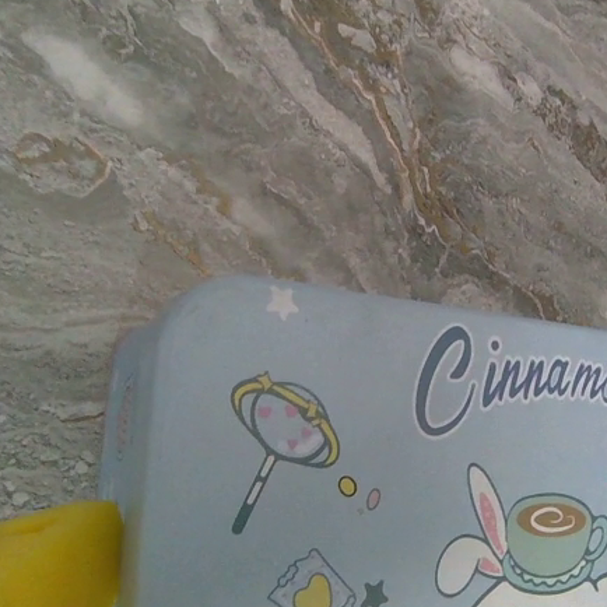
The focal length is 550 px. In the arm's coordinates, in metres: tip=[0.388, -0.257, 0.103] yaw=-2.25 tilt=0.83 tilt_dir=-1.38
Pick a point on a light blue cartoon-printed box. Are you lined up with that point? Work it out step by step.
Light blue cartoon-printed box: at (348, 476)
Spot straight below the gripper: (357, 524)
Error right in the picture ≈ -0.003 m
Error up in the picture ≈ 0.010 m
Picture right, in the arm's axes = (cos(yaw), sin(yaw)) = (cos(-2.25), sin(-2.25)) = (-0.628, -0.778)
Picture up, in the arm's axes = (-sin(yaw), cos(yaw)) = (0.778, -0.628)
Move = error right * picture right + error up * picture up = -0.003 * (-0.628, -0.778) + 0.010 * (0.778, -0.628) = (0.010, -0.004) m
New position = tip + move = (0.388, -0.257) + (0.010, -0.004) = (0.398, -0.261) m
Length of the move = sqrt(0.010^2 + (-0.004)^2) = 0.011 m
Lined up (within 0.02 m)? 0.011 < 0.02, so yes
